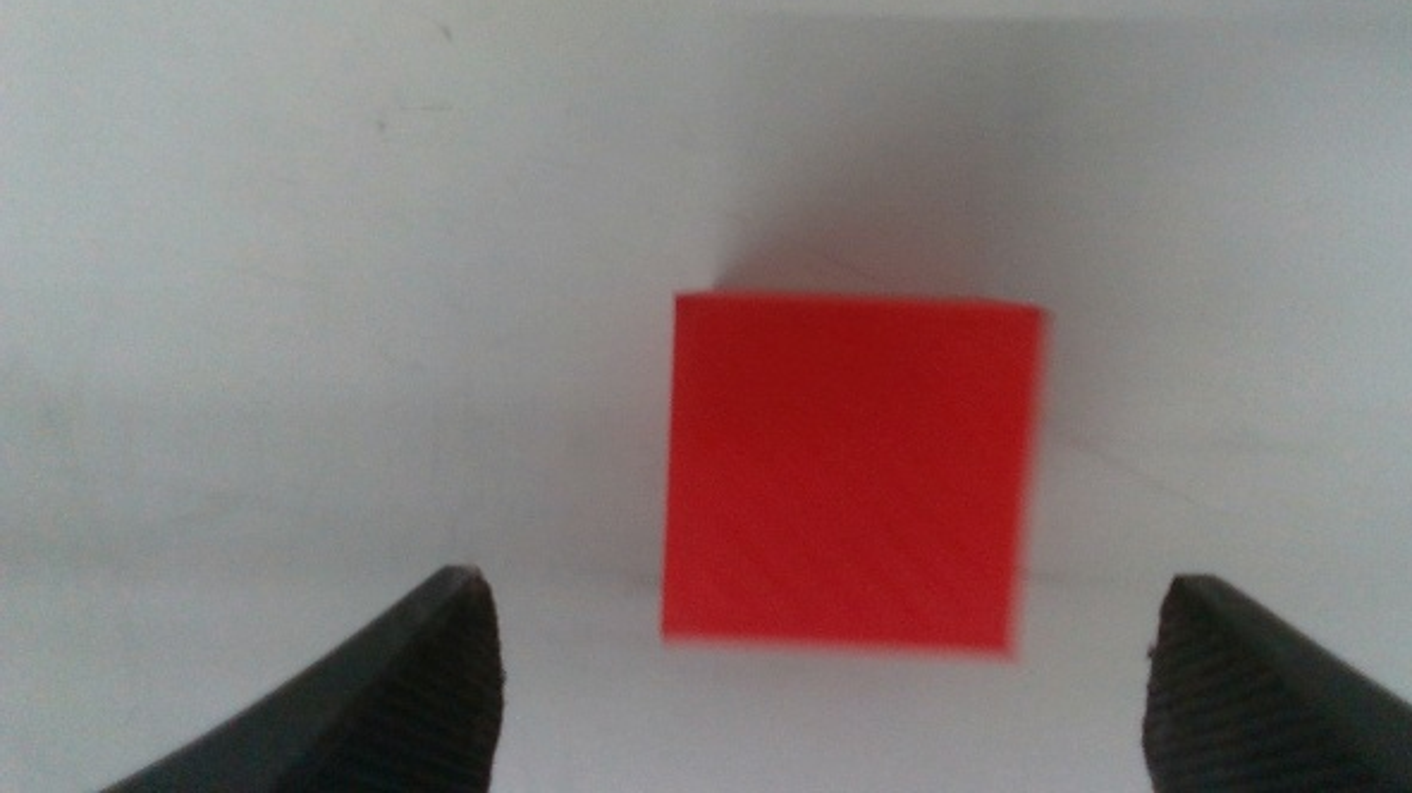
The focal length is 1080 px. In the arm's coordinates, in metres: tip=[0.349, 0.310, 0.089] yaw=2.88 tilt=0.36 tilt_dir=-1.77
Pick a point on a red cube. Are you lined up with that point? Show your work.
Red cube: pixel (851, 426)
Spot straight below the gripper: (812, 611)
Offset right in the image ≈ 0.006 m
Offset up in the image ≈ 0.024 m
Image right, in the arm's axes = (cos(yaw), sin(yaw)) = (cos(2.88), sin(2.88)) = (-0.966, 0.259)
Image up, in the arm's axes = (-sin(yaw), cos(yaw)) = (-0.259, -0.966)
Move = offset right * image right + offset up * image up = 0.006 * (-0.966, 0.259) + 0.024 * (-0.259, -0.966) = (-0.012, -0.022) m
New position = tip + move = (0.349, 0.310) + (-0.012, -0.022) = (0.337, 0.288) m
Length of the move = sqrt((-0.012)^2 + (-0.022)^2) = 0.025 m
Lined up (within 0.02 m)? 0.025 >= 0.02, so no
